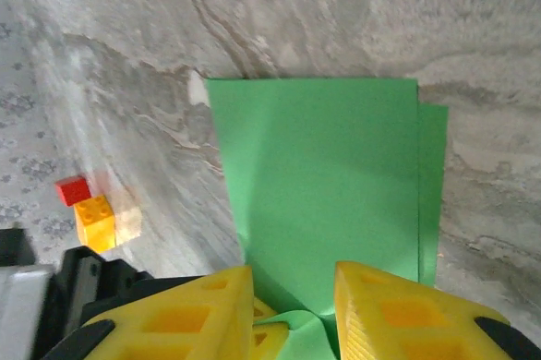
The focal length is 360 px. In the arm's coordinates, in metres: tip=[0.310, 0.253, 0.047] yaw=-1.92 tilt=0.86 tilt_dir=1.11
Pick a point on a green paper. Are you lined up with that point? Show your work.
Green paper: pixel (320, 152)
Where the gripper would land, going straight down: (371, 231)
Offset right in the image: about -0.021 m
Offset up in the image: about 0.021 m
Image right, in the arm's axes = (cos(yaw), sin(yaw)) = (cos(-1.92), sin(-1.92)) = (-0.342, -0.940)
Image up, in the arm's axes = (-sin(yaw), cos(yaw)) = (0.940, -0.342)
Move = offset right * image right + offset up * image up = -0.021 * (-0.342, -0.940) + 0.021 * (0.940, -0.342) = (0.027, 0.013) m
Goal = tip + move = (0.310, 0.253) + (0.027, 0.013) = (0.337, 0.266) m
Length of the move = sqrt(0.027^2 + 0.013^2) = 0.030 m
Lined up (within 0.02 m)? 0.030 >= 0.02, so no
